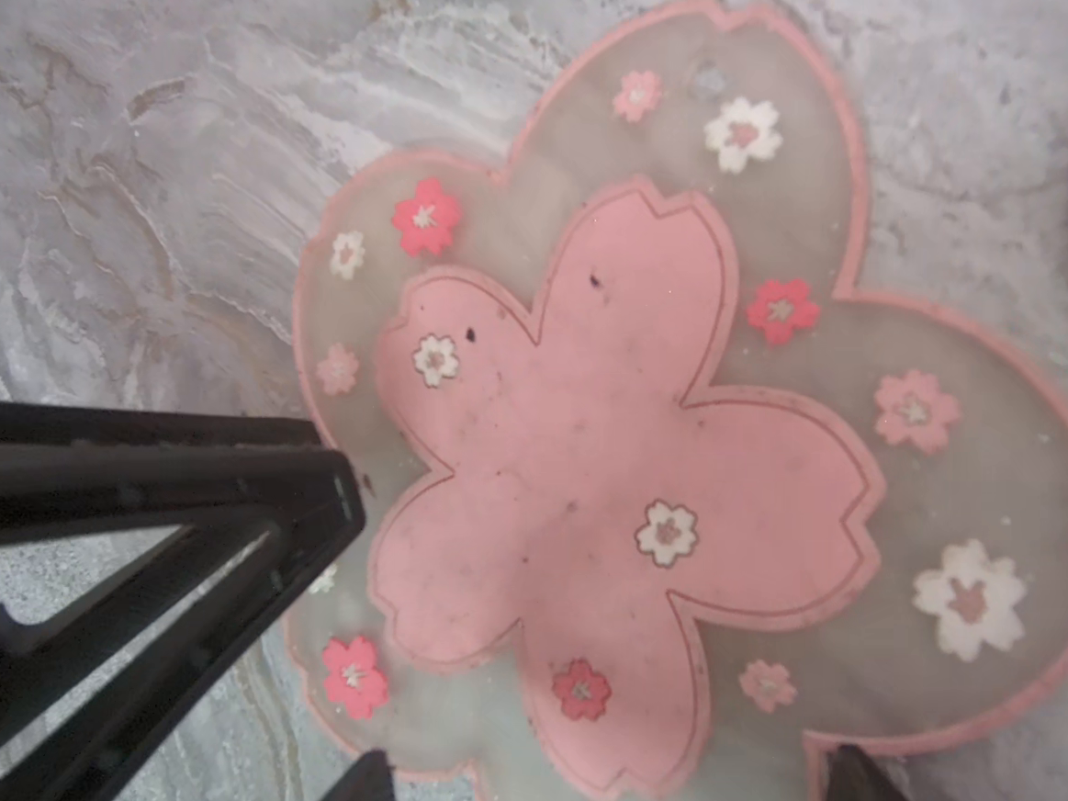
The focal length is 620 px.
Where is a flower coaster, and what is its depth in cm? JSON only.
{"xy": [743, 507], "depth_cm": 10.3}
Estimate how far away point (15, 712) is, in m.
0.116
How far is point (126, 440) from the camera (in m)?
0.115
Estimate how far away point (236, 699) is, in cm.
15.1
